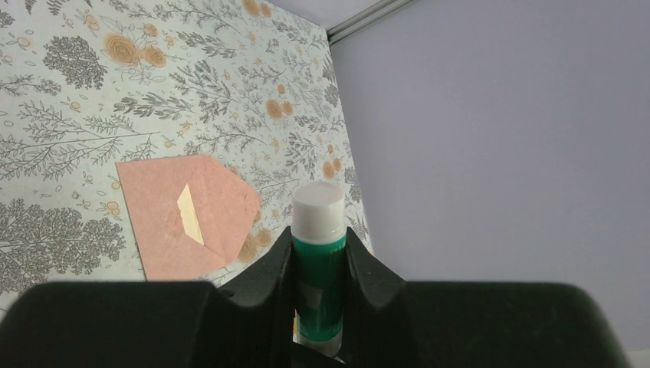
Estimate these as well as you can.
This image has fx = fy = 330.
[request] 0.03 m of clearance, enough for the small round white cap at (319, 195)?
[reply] yep
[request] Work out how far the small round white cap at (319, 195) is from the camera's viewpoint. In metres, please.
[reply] about 0.11 m
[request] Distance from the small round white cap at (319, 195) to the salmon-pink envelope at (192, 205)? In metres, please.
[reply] about 0.39 m
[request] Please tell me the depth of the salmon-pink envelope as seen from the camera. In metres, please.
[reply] about 0.45 m
